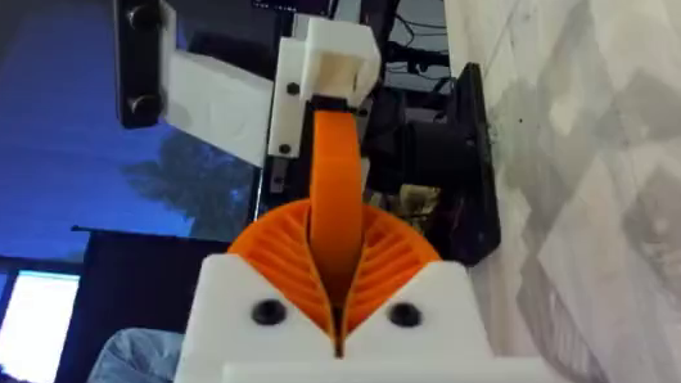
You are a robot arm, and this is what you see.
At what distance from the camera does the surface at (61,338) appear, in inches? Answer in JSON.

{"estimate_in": 76.6}

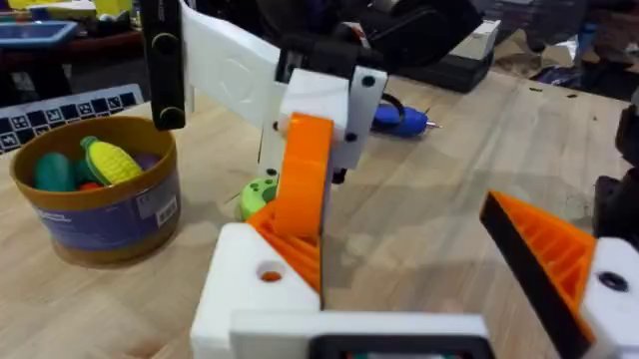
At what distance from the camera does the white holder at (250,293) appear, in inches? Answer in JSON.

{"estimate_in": 4.0}

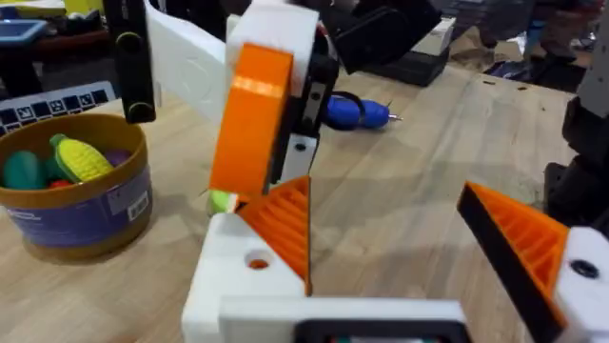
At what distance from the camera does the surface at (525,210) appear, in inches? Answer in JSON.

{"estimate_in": 6.6}

